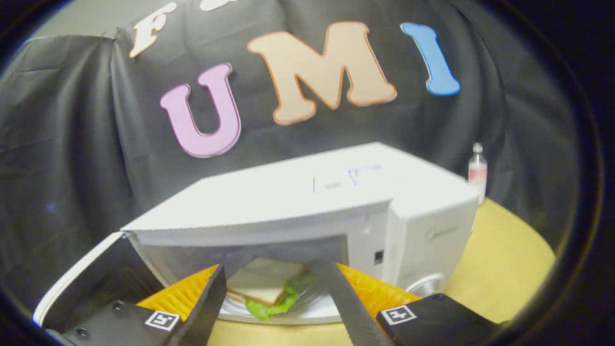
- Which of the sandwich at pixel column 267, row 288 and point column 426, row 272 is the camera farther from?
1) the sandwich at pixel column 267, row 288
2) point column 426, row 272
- 1)
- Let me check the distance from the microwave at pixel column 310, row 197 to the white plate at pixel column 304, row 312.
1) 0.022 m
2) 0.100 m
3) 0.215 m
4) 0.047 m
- 3)
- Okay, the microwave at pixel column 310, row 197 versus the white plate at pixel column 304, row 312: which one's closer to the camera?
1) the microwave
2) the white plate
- 1)
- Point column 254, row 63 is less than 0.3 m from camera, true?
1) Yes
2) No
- 2)
